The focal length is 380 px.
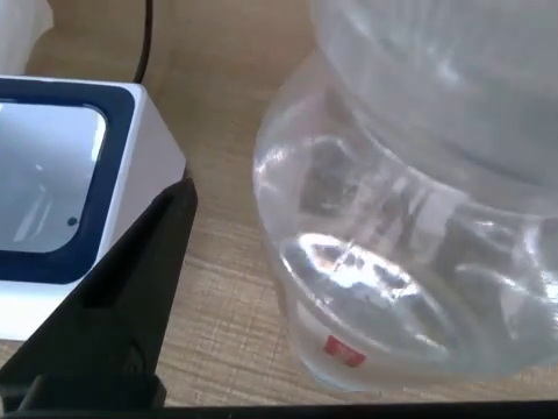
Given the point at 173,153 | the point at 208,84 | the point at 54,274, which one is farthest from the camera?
the point at 208,84

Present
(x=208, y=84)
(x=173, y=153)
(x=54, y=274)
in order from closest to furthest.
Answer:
(x=54, y=274), (x=173, y=153), (x=208, y=84)

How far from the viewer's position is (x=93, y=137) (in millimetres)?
174

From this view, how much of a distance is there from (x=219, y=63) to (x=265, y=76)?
0.120 feet

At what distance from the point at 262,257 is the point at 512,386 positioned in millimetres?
141

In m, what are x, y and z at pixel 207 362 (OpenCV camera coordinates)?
(-0.034, 0.074, 0.187)

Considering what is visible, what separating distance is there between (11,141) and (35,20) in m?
0.13

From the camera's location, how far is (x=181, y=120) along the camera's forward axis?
0.26 meters

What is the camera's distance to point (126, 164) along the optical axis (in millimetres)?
170

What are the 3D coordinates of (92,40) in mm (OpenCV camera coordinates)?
(-133, -122, 283)

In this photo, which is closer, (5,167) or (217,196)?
(5,167)

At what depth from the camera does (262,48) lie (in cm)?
29.1

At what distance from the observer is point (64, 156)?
0.17m

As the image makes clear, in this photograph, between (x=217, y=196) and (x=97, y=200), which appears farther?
(x=217, y=196)

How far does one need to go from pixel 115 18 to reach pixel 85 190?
196 millimetres

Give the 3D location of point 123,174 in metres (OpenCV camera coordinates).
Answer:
(-0.066, -0.015, 0.169)

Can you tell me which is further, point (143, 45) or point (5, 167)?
point (143, 45)

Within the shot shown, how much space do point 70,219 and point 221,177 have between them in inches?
3.68

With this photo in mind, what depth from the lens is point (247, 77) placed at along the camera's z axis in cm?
27.6

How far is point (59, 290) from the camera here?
5.80 inches

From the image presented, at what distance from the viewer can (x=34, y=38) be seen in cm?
26.0

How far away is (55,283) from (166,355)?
2.56 inches

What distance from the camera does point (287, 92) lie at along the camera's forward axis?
0.854ft
